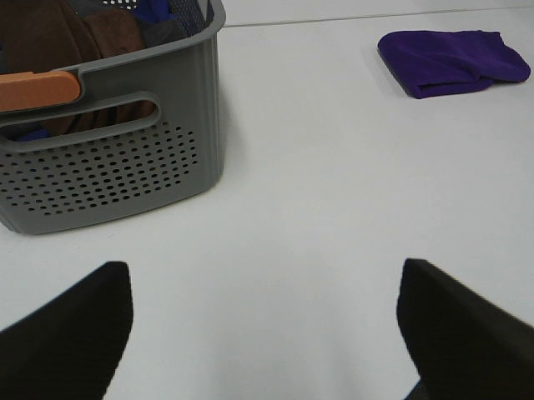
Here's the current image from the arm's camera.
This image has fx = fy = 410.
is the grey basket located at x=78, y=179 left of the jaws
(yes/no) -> Yes.
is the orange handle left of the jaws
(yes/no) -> Yes.
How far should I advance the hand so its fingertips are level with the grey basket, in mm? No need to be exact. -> Roughly 242 millimetres.
